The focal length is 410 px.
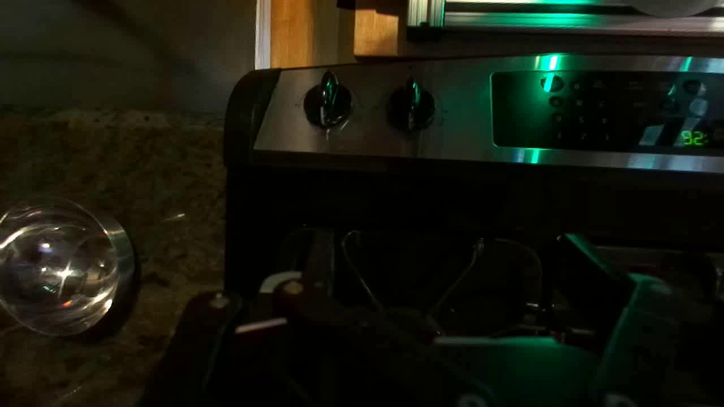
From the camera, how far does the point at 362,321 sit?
3.69 inches

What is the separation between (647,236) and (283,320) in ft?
1.08

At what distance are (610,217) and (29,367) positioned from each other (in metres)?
0.59

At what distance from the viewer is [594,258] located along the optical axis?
134mm

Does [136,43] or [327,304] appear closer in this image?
[327,304]

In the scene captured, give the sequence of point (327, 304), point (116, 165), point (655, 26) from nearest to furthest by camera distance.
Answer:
point (327, 304), point (655, 26), point (116, 165)

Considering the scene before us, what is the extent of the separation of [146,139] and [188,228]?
0.10 metres

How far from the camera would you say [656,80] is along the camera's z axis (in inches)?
13.01

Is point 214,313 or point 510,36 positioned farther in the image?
point 510,36

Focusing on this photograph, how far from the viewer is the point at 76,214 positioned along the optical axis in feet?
1.38

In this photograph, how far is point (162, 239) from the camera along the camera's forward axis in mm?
428

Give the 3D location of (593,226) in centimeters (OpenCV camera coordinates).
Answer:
(18.4, 1.7, 33.5)

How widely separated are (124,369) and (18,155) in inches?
10.01

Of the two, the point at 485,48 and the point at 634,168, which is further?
the point at 485,48

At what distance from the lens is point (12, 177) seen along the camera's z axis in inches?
17.40

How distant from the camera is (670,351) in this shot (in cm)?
8.5

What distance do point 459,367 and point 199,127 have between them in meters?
0.41

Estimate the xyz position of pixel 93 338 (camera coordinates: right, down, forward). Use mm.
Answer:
(-285, 141, 437)

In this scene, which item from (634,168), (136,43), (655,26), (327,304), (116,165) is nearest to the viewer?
(327,304)

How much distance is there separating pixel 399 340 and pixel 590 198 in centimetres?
30.3

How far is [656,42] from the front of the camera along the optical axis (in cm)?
40.4

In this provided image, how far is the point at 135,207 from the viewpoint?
430 millimetres

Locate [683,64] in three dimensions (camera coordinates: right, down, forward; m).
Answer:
(0.252, -0.112, 0.329)
